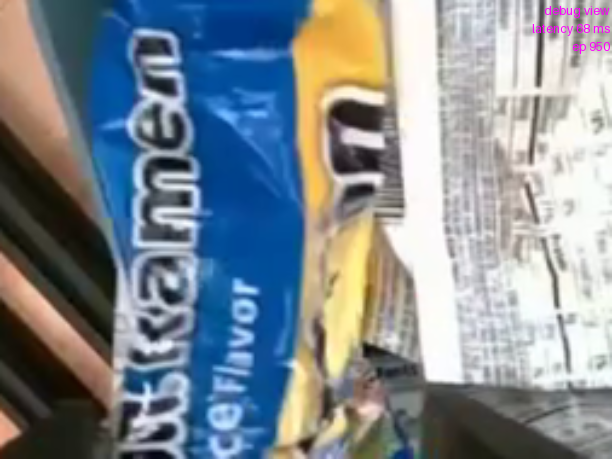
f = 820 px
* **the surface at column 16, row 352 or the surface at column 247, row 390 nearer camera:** the surface at column 247, row 390
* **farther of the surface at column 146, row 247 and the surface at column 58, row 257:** the surface at column 58, row 257
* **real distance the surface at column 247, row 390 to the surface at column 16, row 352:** 20 cm
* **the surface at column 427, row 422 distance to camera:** 11 cm
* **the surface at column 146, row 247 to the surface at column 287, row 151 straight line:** 2 cm
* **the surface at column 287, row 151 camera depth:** 10 cm
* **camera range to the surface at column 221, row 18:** 10 cm
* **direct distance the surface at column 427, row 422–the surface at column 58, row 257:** 17 cm
